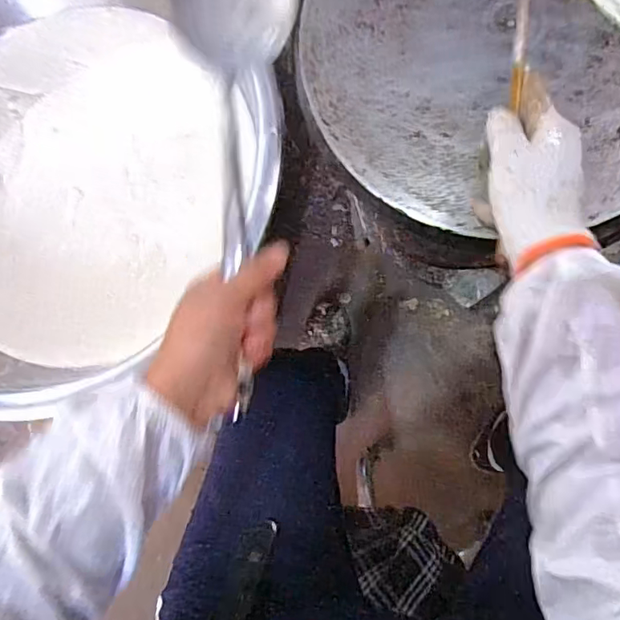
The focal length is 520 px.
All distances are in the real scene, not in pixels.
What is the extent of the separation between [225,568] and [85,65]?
731 mm

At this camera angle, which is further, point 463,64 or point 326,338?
point 326,338

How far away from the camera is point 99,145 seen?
0.81m

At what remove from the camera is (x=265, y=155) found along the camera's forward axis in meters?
0.59

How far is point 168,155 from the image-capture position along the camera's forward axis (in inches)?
30.26

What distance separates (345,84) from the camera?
49.5 centimetres

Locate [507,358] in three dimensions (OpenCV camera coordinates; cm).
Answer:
(14.3, 3.5, 36.8)

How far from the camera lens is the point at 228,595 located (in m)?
0.49

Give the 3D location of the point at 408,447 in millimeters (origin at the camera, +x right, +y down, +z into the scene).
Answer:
(213, 296, 1111)

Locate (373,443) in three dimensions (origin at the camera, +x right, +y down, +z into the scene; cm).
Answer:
(13.6, 28.4, 110.4)

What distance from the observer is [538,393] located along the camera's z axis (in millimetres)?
337

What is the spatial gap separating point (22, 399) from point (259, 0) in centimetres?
40.2

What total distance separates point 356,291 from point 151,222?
0.53m

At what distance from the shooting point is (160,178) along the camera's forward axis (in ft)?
2.53

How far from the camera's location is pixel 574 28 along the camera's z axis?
455 mm

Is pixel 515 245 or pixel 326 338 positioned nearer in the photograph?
pixel 515 245

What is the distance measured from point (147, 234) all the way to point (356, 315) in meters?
0.53

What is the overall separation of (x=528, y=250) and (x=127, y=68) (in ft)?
2.27

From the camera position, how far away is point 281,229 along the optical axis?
1209mm

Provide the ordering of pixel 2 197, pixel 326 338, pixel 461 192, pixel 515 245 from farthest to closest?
pixel 326 338 → pixel 2 197 → pixel 461 192 → pixel 515 245

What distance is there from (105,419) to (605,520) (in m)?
0.30

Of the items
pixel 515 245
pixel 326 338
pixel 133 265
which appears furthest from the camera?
pixel 326 338
